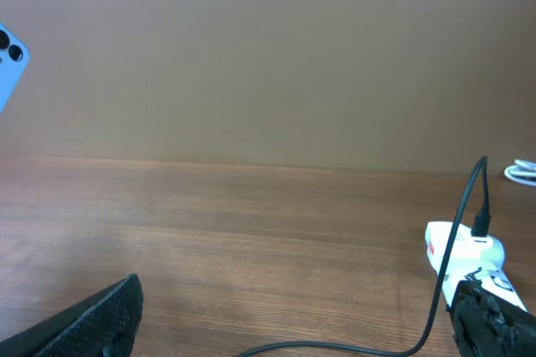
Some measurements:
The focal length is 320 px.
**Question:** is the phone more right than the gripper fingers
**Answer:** No.

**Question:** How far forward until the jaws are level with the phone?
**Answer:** ~0.203 metres.

